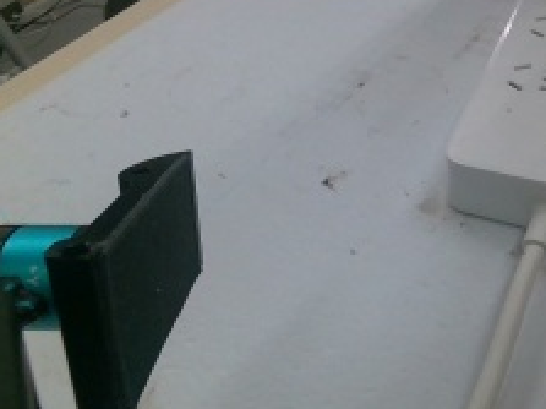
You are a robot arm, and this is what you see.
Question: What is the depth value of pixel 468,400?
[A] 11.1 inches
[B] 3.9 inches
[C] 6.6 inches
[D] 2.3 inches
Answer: C

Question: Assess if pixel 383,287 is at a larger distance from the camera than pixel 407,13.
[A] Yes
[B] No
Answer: B

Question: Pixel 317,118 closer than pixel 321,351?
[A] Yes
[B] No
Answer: B

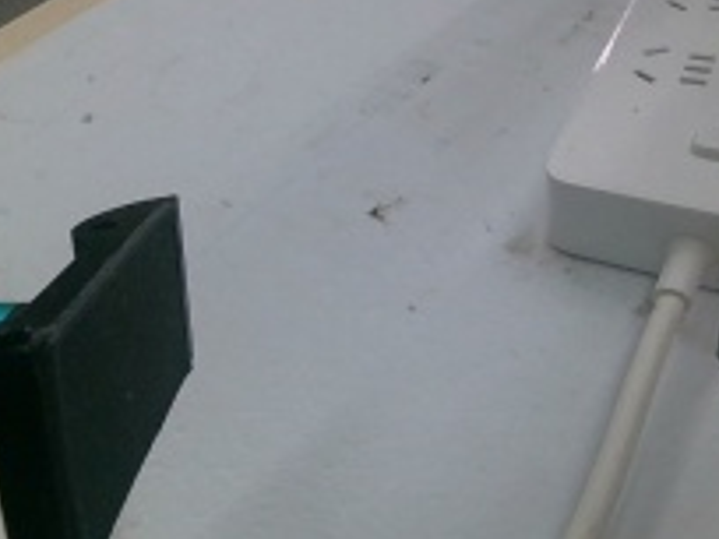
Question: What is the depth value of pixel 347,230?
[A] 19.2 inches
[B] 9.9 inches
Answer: B

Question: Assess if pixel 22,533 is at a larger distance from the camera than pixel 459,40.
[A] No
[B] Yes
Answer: A

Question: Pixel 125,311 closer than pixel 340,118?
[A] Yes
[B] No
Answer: A

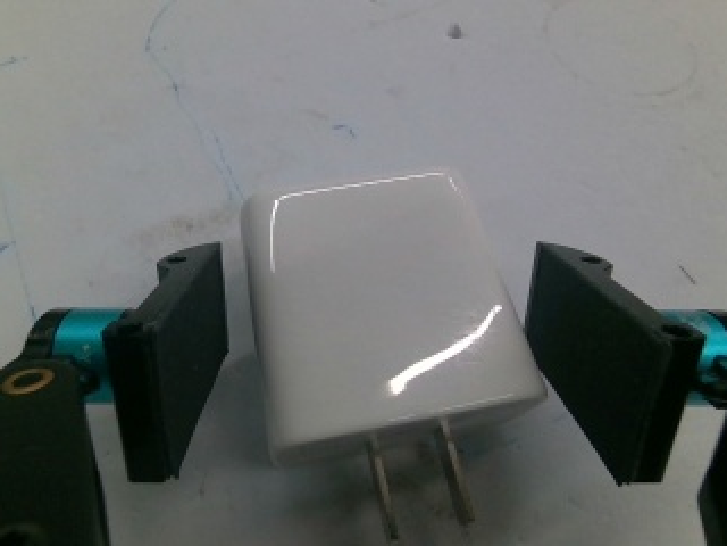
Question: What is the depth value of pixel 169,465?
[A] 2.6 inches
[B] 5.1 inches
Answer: A

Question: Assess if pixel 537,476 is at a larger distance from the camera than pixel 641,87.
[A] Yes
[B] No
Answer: B

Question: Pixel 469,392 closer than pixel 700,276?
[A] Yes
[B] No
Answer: A

